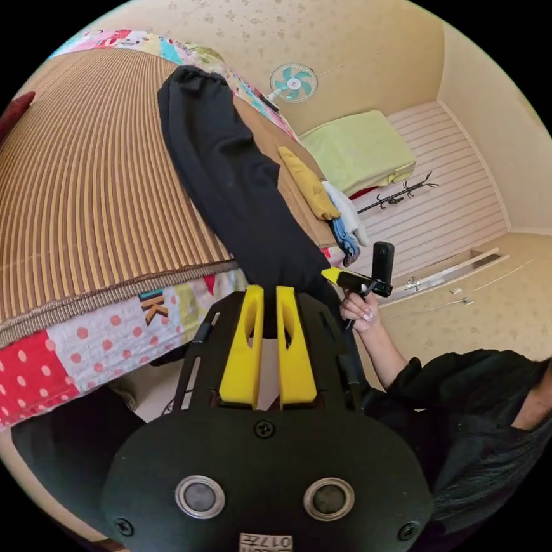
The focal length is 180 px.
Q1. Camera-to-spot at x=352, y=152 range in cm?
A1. 206.1 cm

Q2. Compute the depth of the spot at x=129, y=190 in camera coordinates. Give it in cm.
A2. 19.2 cm

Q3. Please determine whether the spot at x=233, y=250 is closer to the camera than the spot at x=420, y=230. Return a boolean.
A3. true

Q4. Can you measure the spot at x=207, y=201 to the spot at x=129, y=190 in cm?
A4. 12.9 cm

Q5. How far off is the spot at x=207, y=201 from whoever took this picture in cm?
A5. 27.9 cm

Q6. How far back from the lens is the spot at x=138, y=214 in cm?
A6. 19.7 cm

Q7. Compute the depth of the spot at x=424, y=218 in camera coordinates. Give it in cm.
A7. 216.3 cm

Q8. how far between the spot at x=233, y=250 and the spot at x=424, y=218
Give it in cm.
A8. 314.6 cm

